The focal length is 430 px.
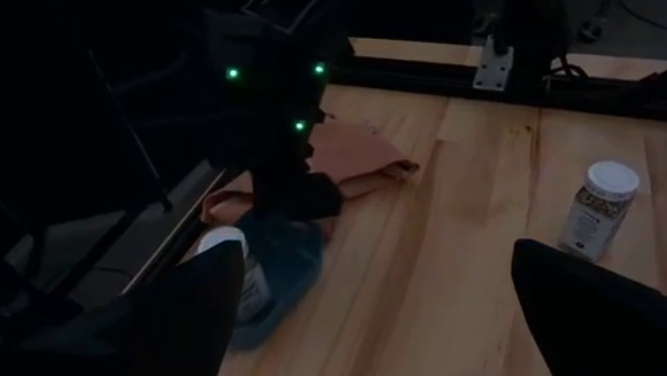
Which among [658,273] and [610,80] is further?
[610,80]

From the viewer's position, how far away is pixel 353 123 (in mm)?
709

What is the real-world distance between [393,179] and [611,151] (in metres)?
0.306

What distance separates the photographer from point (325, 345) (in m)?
0.438

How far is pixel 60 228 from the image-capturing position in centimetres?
187.9

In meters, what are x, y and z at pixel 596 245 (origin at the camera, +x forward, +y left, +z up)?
(0.445, -0.276, -0.060)

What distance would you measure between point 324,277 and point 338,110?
342 millimetres

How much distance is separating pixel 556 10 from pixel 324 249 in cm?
45.5

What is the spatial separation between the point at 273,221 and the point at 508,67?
0.488 meters

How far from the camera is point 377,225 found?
54.5 cm

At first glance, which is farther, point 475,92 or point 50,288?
point 50,288

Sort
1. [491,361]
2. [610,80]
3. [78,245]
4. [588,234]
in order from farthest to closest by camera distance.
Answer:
[78,245], [610,80], [588,234], [491,361]

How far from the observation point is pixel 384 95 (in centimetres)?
76.0

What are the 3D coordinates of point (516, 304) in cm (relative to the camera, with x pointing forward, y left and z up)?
(44.3, -19.0, -12.1)

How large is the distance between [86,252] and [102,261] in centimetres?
10.6

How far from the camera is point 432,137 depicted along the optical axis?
0.661 metres

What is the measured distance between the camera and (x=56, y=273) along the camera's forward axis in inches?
66.81

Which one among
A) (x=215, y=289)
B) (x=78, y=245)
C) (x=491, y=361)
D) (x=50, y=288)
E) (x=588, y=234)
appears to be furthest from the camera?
(x=78, y=245)

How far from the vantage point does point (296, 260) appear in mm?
502

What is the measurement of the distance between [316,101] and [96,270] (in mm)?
1612

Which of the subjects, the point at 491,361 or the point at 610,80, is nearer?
the point at 491,361

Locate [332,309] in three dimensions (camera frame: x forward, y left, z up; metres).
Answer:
(0.467, 0.001, -0.131)

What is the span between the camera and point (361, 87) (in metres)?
0.793
